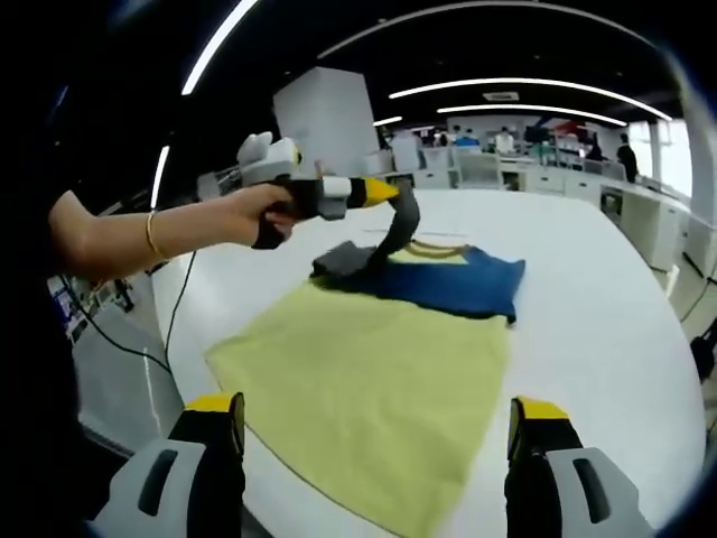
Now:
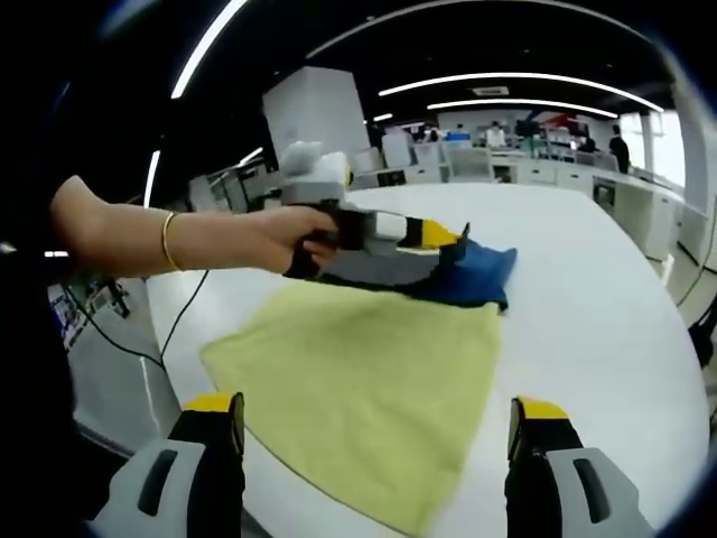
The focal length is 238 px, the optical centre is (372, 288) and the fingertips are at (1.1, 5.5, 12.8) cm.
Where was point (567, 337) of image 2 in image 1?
[573, 351]
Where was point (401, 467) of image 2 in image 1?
[405, 472]
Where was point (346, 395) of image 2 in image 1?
[351, 399]
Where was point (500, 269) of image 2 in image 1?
[508, 280]
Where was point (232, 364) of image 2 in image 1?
[236, 365]
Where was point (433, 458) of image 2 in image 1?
[437, 465]
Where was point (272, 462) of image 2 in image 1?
[277, 464]
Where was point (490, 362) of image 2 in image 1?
[498, 374]
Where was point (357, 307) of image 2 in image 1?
[365, 314]
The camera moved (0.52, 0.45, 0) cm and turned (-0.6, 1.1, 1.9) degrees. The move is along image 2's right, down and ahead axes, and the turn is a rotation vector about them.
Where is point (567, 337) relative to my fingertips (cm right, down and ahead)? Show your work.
In image 1: (573, 351)
Lens distortion: too large to triangulate
Depth ~ 18.3 cm
Right of the camera ~ 20.4 cm
Down from the camera ~ 5.1 cm
From the fingertips = (right, down, depth) - fingertips = (20.4, 5.1, 18.3) - (1.1, 5.5, 12.8) = (19.3, -0.4, 5.5) cm
Is that point where the fingertips would close? no
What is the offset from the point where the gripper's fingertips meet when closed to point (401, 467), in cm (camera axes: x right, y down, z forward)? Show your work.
In image 1: (405, 472)
Lens distortion: too large to triangulate
Depth ~ 13.3 cm
Right of the camera ~ 2.0 cm
Down from the camera ~ 12.7 cm
From the fingertips = (right, down, depth) - fingertips = (2.0, 12.7, 13.3) - (1.1, 5.5, 12.8) = (0.9, 7.2, 0.5) cm
Is that point where the fingertips would close? no
